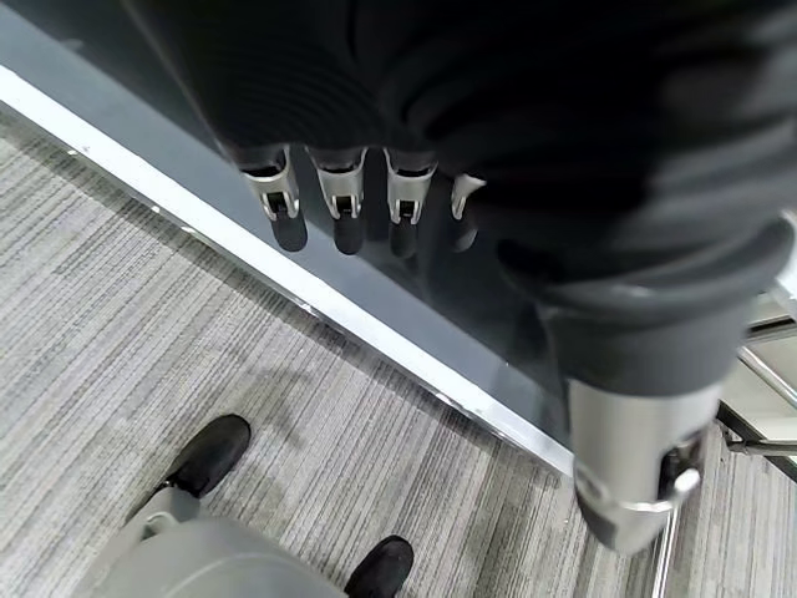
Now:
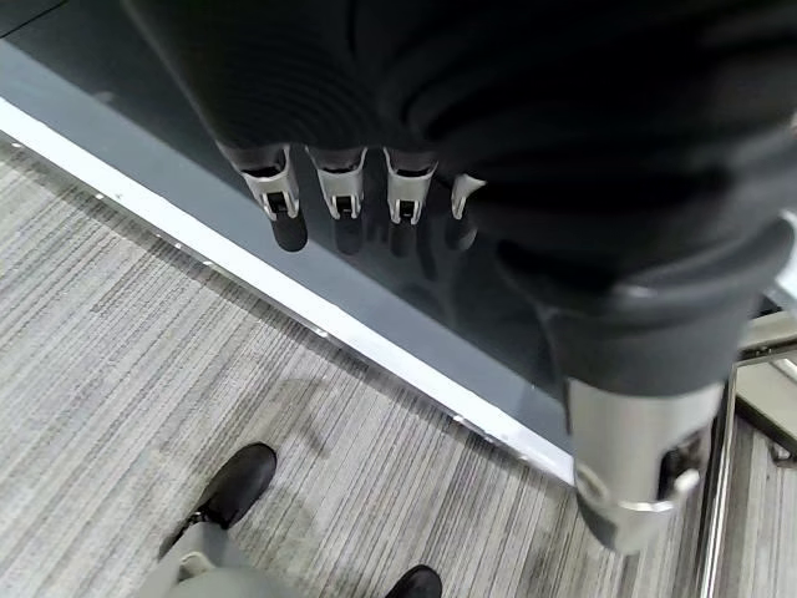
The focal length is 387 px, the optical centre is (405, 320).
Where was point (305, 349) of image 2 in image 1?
[282, 322]
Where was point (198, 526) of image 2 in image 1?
[166, 492]
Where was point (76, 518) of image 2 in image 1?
[37, 487]
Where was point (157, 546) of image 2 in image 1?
[123, 516]
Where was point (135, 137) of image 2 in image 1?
[105, 89]
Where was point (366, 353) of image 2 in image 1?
[346, 325]
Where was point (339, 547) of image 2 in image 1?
[312, 518]
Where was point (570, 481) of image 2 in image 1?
[540, 455]
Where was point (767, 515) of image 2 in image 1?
[719, 494]
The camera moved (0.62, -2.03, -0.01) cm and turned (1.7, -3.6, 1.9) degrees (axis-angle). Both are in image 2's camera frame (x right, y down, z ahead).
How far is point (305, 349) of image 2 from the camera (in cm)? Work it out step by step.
In image 1: (282, 322)
Lens distortion: small
Without the rotation = (282, 322) rotated by (-1.7, 3.6, -1.9) degrees = (309, 337)
Parallax in y = 337 - 349 = -12 px
Pixels from centre = 337 - 320 = 17 px
Depth = (focal length · move down - pixels from centre · move ahead) / parallax = (387 · (-2.03) - 17 · (-0.01)) / (-12) = (-785.61 - (-0.17)) / (-12) = -785.44 / (-12) = 65.5 cm
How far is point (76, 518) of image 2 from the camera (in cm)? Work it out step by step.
In image 1: (37, 487)
Lens distortion: small
Without the rotation = (37, 487) rotated by (-1.7, 3.6, -1.9) degrees = (82, 502)
Parallax in y = 502 - 518 = -16 px
Pixels from centre = 502 - 320 = 182 px
Depth = (focal length · move down - pixels from centre · move ahead) / parallax = (387 · (-2.03) - 182 · (-0.01)) / (-16) = (-785.61 - (-1.82)) / (-16) = -783.79 / (-16) = 49.0 cm
